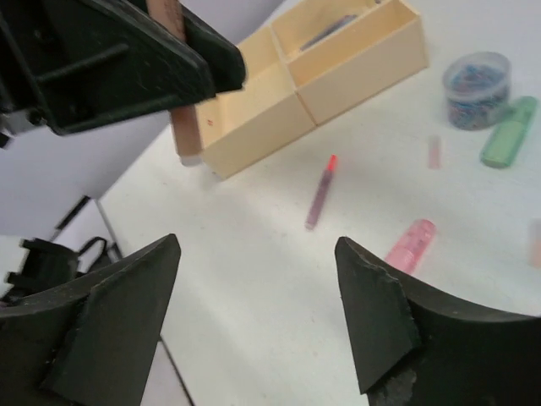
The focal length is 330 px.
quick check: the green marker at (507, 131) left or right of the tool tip Right
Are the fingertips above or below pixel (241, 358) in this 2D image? Above
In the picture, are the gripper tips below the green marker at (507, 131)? Yes
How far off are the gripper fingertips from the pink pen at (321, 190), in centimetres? 27.4 centimetres
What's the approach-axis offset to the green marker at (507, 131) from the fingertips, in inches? 7.1 inches
